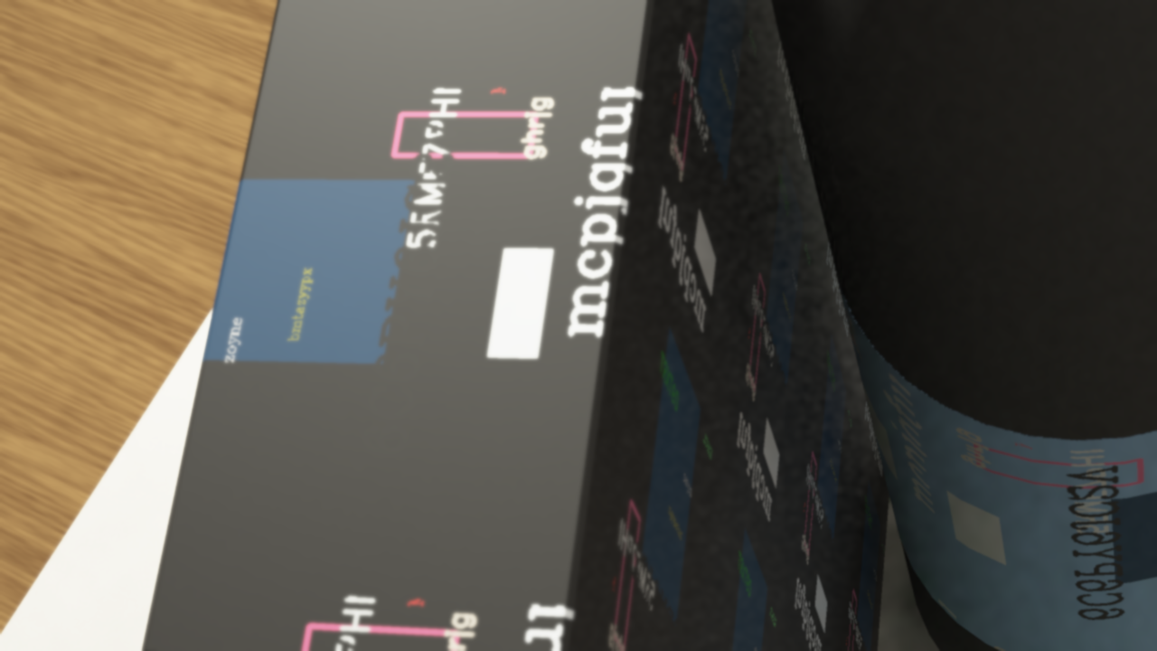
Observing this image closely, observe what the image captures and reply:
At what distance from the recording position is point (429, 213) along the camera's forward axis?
32.0 cm

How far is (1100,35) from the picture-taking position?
340 millimetres

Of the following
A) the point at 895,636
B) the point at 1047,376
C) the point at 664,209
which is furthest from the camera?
the point at 895,636

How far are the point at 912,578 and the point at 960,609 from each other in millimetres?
33

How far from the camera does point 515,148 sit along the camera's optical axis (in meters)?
0.32

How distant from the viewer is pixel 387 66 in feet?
1.09

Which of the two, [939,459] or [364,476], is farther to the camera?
[939,459]

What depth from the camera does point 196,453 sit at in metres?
0.31

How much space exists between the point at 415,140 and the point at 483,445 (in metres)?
0.04

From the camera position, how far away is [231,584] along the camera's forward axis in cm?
30.2

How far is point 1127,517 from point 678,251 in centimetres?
13.9

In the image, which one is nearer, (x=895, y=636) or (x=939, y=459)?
(x=939, y=459)

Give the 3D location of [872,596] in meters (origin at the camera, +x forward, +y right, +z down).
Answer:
(0.565, 0.065, 0.060)

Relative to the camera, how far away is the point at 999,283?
1.245 feet

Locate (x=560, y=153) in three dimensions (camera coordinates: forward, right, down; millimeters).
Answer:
(320, -2, -22)

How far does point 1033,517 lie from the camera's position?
17.93 inches

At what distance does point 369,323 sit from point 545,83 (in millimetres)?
39

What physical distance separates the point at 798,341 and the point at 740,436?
0.06 m

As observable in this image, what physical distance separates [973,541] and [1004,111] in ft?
0.49

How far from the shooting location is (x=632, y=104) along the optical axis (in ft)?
1.05

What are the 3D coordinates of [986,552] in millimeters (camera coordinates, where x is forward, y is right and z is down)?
(482, 77, 43)

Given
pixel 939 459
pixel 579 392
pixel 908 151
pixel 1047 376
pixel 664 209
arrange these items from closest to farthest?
pixel 579 392 → pixel 664 209 → pixel 908 151 → pixel 1047 376 → pixel 939 459
